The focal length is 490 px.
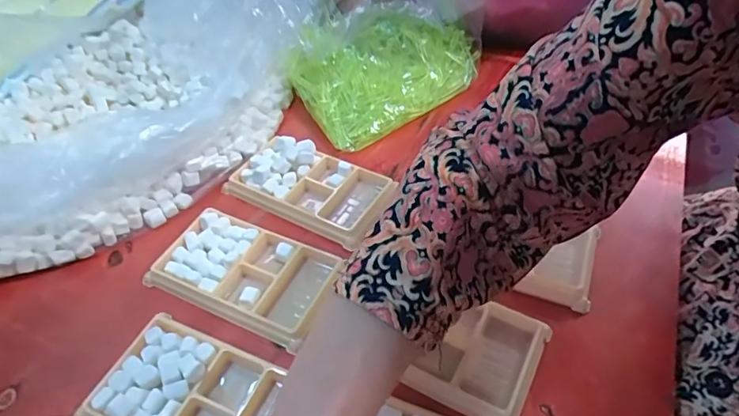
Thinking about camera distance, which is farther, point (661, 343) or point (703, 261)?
point (703, 261)

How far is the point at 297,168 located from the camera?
1.400 feet

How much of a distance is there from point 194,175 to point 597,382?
0.342m

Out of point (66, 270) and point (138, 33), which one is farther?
point (138, 33)

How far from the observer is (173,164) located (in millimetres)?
408

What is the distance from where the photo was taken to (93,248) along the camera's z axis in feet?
1.257

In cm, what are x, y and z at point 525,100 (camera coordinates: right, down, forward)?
(7.2, -4.9, 22.5)

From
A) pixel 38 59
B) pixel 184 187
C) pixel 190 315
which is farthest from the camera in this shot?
pixel 38 59

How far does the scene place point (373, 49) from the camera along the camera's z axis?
0.525 metres

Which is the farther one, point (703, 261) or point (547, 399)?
point (703, 261)

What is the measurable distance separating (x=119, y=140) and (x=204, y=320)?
0.151 meters

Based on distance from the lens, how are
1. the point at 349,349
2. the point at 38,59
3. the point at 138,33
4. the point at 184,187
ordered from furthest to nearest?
the point at 138,33
the point at 38,59
the point at 184,187
the point at 349,349

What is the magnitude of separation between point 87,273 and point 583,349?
1.183 feet

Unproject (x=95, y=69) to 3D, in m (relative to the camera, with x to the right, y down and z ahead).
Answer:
(-0.281, -0.142, 0.500)

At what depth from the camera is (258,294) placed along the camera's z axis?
1.130 feet

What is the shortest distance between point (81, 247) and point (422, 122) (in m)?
0.316

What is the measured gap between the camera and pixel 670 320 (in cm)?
32.9

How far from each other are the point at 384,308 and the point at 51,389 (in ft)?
0.795

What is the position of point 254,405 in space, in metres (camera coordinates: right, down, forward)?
(-0.070, 0.120, 0.296)

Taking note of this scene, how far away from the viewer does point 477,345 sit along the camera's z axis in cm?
31.7

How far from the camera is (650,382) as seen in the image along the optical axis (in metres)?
0.295

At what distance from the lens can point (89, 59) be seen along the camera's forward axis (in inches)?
19.65

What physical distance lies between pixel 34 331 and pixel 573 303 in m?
0.374
